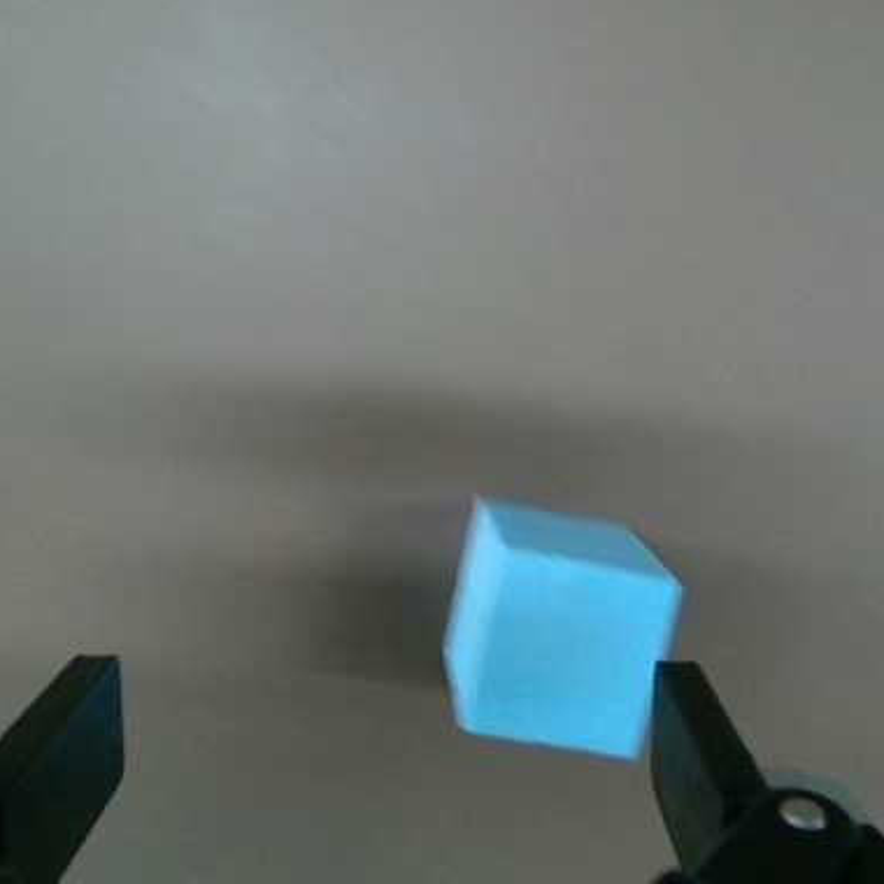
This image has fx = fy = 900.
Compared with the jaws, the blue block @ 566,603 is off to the right.
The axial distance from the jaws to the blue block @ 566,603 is 0.100m.
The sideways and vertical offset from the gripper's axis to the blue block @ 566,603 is 0.045m right and 0.026m down.
